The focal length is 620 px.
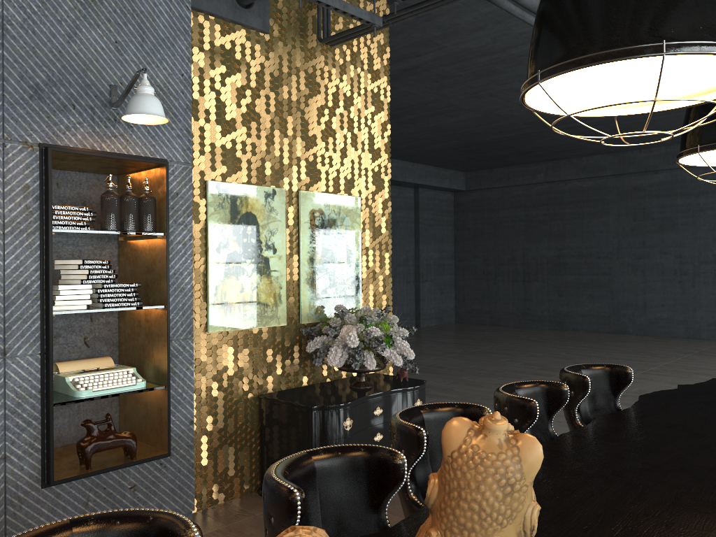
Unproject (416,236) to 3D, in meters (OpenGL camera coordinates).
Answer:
(1.60, 0.70, -16.99)

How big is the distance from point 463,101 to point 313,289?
239 inches

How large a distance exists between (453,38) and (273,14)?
3038 millimetres

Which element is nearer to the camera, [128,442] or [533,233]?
[128,442]

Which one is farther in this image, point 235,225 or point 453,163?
point 453,163

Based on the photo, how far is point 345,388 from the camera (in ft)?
16.0

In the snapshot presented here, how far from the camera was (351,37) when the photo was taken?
4.89 m

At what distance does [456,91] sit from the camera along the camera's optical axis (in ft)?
30.9

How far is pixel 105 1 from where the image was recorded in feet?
11.8

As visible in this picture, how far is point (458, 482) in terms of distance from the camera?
40.1 inches

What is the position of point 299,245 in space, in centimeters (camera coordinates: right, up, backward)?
(-47, 14, -499)

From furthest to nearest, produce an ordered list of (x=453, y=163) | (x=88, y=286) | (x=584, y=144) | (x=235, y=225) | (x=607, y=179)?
(x=453, y=163) > (x=607, y=179) > (x=584, y=144) > (x=235, y=225) > (x=88, y=286)

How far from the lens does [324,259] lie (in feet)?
16.9

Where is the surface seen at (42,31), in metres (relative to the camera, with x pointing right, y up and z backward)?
(-1.70, 1.25, -3.34)

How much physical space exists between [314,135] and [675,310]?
11.8m

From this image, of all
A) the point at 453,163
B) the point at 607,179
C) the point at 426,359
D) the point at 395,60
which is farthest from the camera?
the point at 453,163

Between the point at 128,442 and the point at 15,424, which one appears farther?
the point at 128,442

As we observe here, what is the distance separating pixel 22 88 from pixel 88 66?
40 centimetres

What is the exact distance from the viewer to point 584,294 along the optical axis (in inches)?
608

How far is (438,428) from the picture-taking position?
2.61m

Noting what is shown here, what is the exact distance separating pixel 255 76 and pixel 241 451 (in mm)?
2811

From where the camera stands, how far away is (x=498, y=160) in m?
15.7

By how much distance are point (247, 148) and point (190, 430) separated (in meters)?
2.06
